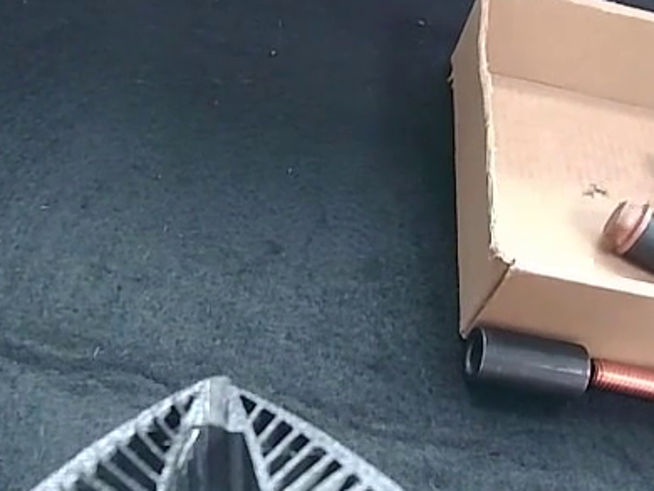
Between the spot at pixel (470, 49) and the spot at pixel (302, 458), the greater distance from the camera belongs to the spot at pixel (470, 49).
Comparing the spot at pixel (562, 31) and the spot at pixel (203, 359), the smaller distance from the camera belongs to the spot at pixel (203, 359).
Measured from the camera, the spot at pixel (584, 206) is 0.280 m away.
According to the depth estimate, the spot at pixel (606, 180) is 0.291 m from the camera.
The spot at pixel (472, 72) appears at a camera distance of 0.276 m.
